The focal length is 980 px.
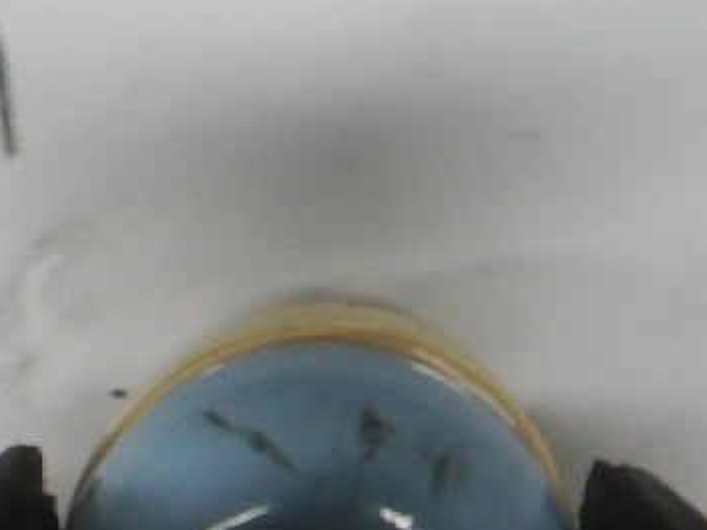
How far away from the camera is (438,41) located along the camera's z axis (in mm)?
158

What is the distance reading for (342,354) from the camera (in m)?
0.10

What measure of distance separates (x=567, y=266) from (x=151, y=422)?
8.1 centimetres

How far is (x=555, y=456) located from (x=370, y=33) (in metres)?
0.07

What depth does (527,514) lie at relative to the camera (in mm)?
100

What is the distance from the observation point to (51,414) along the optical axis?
157 millimetres

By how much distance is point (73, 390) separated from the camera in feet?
0.51

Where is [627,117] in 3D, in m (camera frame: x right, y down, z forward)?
(0.043, -0.023, 0.158)

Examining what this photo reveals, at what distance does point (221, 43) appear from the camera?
0.16m

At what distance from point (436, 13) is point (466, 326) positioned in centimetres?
5.0

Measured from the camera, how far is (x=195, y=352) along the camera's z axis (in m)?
0.12

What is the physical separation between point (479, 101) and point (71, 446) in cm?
8.5

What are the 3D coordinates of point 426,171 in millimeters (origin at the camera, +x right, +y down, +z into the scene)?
(12, -15, 158)

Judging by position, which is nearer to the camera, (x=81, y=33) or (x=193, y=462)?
(x=193, y=462)

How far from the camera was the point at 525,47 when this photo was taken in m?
0.16

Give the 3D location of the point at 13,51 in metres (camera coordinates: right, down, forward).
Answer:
(-0.054, -0.034, 0.156)

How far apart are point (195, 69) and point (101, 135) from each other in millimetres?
18

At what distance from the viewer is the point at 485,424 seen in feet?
0.34

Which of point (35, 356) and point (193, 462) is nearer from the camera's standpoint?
point (193, 462)

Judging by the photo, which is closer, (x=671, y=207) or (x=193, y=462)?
(x=193, y=462)

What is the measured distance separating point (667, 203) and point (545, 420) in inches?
1.56
